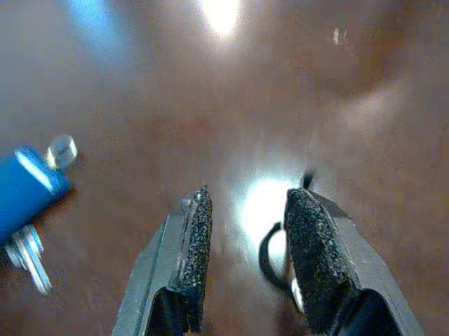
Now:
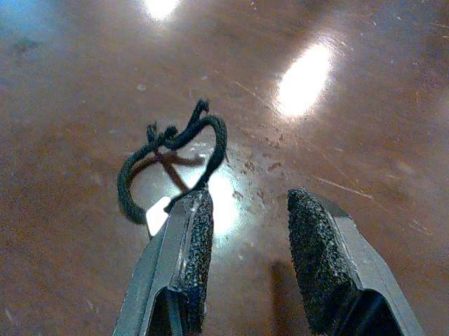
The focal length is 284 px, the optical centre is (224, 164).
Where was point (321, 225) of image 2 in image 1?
on the gripper
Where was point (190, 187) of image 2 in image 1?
hidden
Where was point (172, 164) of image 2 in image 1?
hidden
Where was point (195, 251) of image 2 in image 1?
on the gripper
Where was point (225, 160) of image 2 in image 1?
moved
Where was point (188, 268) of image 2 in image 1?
on the gripper
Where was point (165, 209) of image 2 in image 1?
hidden
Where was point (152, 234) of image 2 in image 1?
hidden
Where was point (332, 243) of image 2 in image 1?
on the gripper
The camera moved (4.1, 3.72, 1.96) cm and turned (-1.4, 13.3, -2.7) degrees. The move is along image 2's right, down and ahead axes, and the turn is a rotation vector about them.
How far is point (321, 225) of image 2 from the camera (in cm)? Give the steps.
Same point in image 1: it moves with the camera, so can't triangulate
Estimated depth ≈ 8.0 cm
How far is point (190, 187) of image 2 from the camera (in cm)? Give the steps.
Same point in image 1: hidden, so can't triangulate
Estimated depth ≈ 14.1 cm
